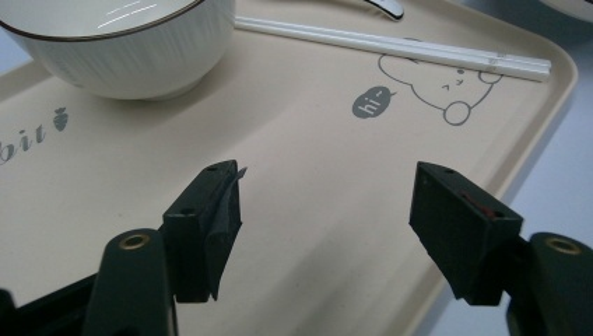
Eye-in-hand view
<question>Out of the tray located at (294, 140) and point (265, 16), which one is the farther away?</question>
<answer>point (265, 16)</answer>
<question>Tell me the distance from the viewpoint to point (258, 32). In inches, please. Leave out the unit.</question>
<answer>9.0</answer>
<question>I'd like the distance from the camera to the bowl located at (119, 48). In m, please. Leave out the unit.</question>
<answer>0.128</answer>
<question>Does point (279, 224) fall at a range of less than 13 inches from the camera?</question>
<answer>Yes.</answer>
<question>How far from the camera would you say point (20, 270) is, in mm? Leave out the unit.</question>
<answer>139</answer>
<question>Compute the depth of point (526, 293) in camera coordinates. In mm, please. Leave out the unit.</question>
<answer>62</answer>
